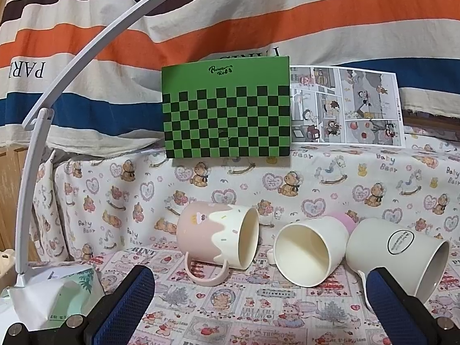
Putting the white labelled mug at x=398, y=255 and the pink mug at x=218, y=239 in a lunchbox without changing their sideways order in the image, on which side does the pink mug at x=218, y=239 end up: right or left?
Answer:
left
If you were moving the white labelled mug at x=398, y=255 instead, would you move it right or left, as the camera sees it, to put it dead centre?
Answer:
left
For a person standing opposite the camera and facing it, which side of the plain cream cup at x=309, y=252 is the pink mug at x=218, y=239 on from their point of view, left or right?
Answer:
right
Mirror this picture across its vertical midline: is the plain cream cup at x=309, y=252 now right or left of centre?
Answer:
left
